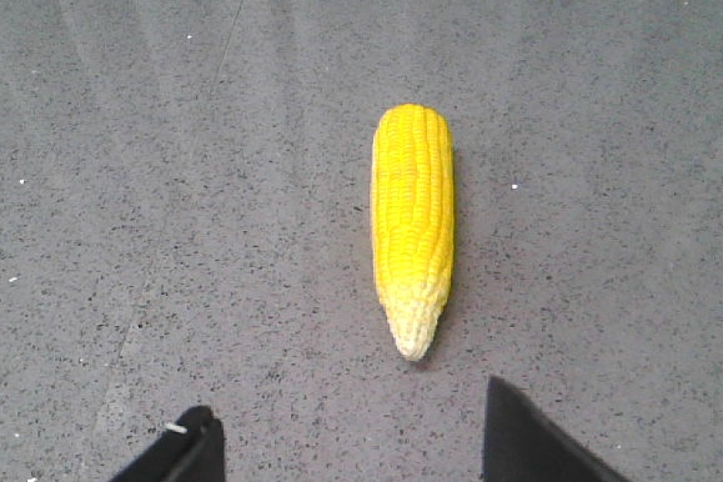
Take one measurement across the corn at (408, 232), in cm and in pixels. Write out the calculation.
True span ≈ 4.4 cm
Edges: (372, 232), (452, 232)
Apparent span = 452 - 372 = 80 px
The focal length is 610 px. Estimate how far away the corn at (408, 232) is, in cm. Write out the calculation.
Depth = focal length × true span / apparent span = 610 × 4.4 / 80 = 33.5 cm
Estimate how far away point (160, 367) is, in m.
0.324
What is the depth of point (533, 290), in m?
0.352
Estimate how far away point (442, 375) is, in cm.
31.7
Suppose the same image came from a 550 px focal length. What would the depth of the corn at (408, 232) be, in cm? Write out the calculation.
Depth = focal length × true span / apparent span = 550 × 4.4 / 80 = 30.2 cm
